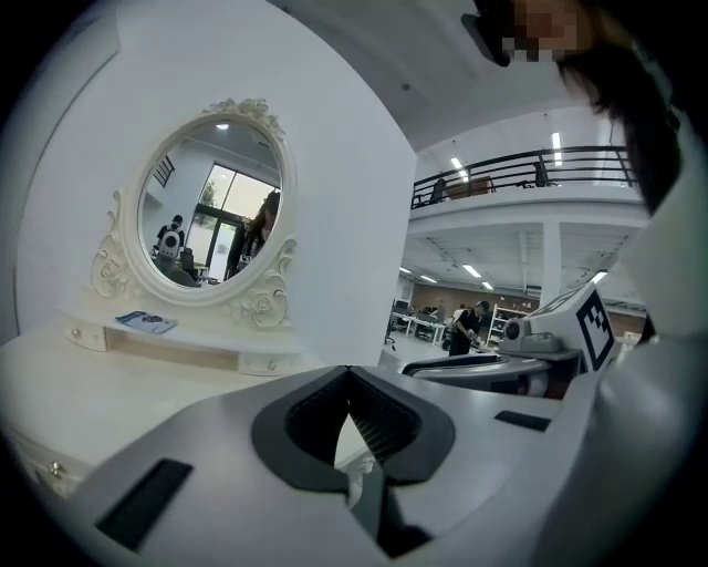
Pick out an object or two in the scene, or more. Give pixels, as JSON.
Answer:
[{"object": "oval mirror", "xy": [216, 210]}, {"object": "blue booklet", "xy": [145, 322]}]

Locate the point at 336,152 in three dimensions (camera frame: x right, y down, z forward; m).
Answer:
(-0.060, -0.544, 0.584)

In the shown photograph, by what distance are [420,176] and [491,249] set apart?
295.2 centimetres

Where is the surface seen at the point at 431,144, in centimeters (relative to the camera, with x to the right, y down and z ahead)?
(193.8, -334.4, 308.3)

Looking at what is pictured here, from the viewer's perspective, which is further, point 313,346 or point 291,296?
point 313,346

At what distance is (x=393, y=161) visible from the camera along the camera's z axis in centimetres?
79.6

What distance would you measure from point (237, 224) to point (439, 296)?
5857 mm

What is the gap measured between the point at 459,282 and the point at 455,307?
36.67 inches

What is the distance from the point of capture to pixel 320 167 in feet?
1.819

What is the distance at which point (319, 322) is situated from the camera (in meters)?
0.634

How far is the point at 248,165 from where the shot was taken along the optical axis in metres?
0.431

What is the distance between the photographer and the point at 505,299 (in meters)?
4.419

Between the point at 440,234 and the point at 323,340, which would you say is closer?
the point at 323,340

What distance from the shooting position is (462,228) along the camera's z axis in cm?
240.1

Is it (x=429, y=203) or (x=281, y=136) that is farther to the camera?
(x=429, y=203)

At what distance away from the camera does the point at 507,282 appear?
4412mm

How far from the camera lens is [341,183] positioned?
24.44 inches

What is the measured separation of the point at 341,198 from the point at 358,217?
0.114 meters
